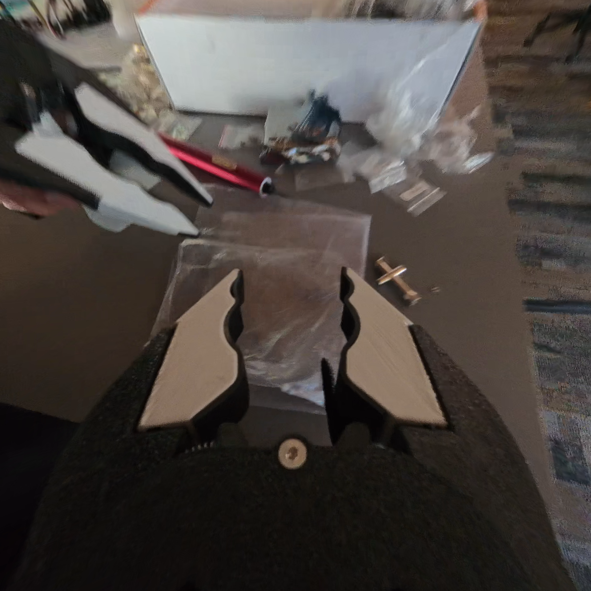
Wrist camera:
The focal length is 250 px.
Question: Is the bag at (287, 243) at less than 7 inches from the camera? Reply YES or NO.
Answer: NO

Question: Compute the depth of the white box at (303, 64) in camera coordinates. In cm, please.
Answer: 25.6 centimetres

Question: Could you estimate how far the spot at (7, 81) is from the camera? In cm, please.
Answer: 13.4 centimetres

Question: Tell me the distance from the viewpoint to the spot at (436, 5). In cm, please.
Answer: 20.8 centimetres

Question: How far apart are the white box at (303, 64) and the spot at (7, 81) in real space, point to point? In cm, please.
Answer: 23.9 centimetres

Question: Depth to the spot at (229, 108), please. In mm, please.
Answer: 314 millimetres

